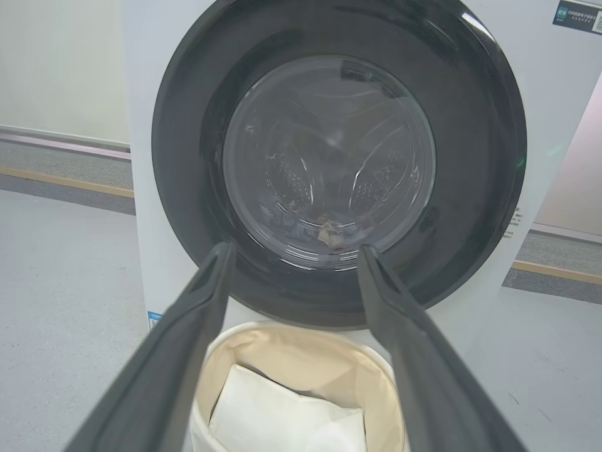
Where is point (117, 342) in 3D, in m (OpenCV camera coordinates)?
(-0.432, 0.274, 0.726)

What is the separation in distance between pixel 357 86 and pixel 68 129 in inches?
63.42

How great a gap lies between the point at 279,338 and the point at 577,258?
1228mm

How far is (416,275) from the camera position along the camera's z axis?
43.7 cm

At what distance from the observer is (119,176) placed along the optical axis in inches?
51.20

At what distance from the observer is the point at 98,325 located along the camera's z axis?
76.1cm

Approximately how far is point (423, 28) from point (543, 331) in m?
1.01

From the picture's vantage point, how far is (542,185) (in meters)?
0.39

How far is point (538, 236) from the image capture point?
1.24 meters

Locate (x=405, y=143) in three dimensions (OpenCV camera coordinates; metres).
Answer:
(0.137, -0.109, 0.404)

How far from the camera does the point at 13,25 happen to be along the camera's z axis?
1.26 m

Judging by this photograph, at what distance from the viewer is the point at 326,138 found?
443 mm

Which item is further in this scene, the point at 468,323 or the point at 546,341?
the point at 546,341

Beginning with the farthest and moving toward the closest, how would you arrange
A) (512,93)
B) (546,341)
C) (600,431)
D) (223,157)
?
(546,341) > (600,431) > (223,157) > (512,93)

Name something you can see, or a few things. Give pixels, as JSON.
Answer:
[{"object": "clothes", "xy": [327, 230]}]

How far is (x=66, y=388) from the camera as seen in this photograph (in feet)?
1.99

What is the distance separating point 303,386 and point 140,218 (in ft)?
1.34
